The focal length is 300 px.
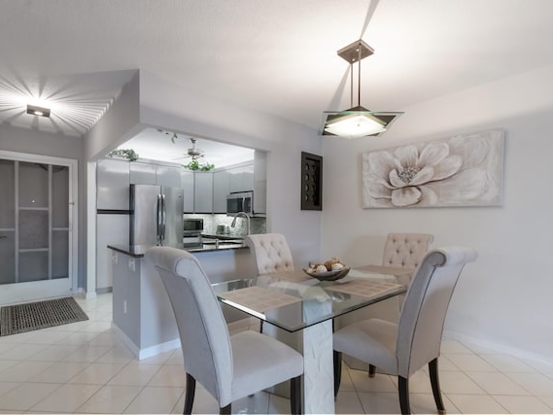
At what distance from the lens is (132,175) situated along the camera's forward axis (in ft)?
15.9

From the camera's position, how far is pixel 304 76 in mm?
2568

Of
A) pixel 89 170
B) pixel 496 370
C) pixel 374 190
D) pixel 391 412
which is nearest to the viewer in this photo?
pixel 391 412

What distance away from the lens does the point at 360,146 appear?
365 cm

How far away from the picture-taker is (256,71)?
2490 mm

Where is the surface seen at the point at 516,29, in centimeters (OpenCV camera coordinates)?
(156, -115, 192)

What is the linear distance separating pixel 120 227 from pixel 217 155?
192 cm

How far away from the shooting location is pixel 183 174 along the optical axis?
5.63m

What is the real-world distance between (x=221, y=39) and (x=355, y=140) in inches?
84.3

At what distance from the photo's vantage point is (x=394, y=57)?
2261mm

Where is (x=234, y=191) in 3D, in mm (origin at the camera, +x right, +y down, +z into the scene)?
(-708, -266, 5194)

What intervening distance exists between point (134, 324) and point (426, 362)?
2.26m

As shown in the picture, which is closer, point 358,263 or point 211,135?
point 211,135

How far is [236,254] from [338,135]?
168 centimetres

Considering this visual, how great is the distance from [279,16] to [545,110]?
226 cm

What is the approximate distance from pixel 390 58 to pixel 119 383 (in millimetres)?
3059

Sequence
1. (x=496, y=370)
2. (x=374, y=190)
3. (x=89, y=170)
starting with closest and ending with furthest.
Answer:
(x=496, y=370)
(x=374, y=190)
(x=89, y=170)

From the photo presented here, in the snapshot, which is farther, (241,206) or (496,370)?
(241,206)

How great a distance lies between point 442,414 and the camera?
5.70 ft

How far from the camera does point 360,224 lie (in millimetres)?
3643

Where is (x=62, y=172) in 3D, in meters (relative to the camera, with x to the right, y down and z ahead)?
(-3.11, -0.51, 4.50)

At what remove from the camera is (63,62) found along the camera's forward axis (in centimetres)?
238

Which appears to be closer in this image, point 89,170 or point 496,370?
point 496,370
